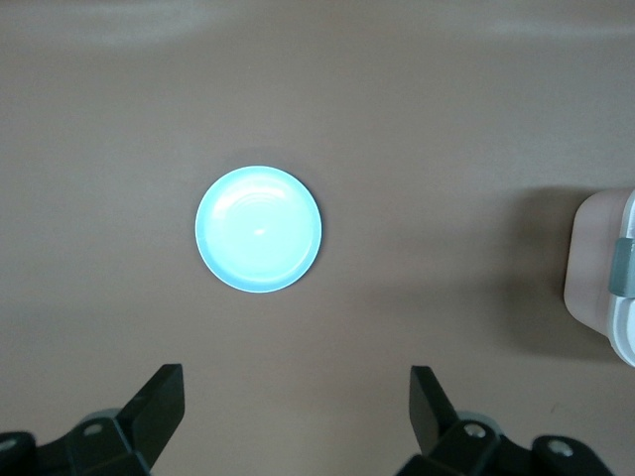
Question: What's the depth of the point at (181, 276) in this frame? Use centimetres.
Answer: ~59.0 cm

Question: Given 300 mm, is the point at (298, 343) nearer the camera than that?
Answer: no

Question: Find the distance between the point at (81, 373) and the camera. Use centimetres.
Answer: ~60.9 cm

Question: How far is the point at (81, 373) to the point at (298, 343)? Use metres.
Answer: ~0.351 m

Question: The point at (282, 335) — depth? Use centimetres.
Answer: ~59.3 cm

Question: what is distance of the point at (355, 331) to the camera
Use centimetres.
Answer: ~58.9 cm

